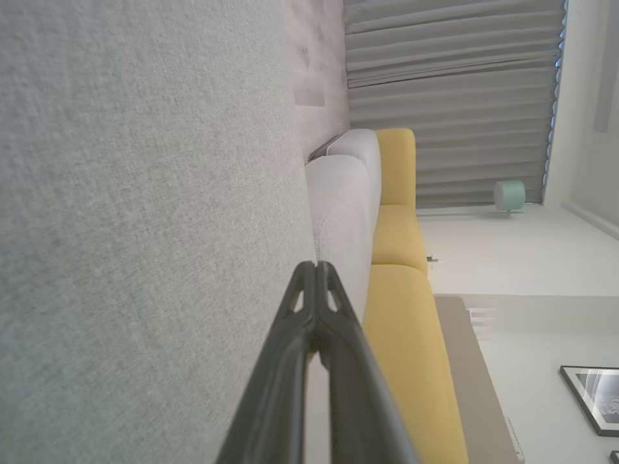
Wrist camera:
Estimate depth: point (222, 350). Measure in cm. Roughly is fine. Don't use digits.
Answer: Eighteen centimetres.
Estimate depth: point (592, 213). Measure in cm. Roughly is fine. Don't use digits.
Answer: Two hundred eighty-six centimetres.
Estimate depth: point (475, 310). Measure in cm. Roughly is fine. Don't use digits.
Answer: One hundred eighty-nine centimetres.
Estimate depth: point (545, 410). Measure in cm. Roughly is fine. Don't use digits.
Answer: One hundred forty centimetres.
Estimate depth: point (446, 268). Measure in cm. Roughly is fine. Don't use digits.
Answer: Two hundred twenty-nine centimetres.
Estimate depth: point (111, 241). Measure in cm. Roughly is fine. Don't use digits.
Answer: Twelve centimetres.
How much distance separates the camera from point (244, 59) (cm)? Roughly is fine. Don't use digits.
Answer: Twenty-three centimetres.
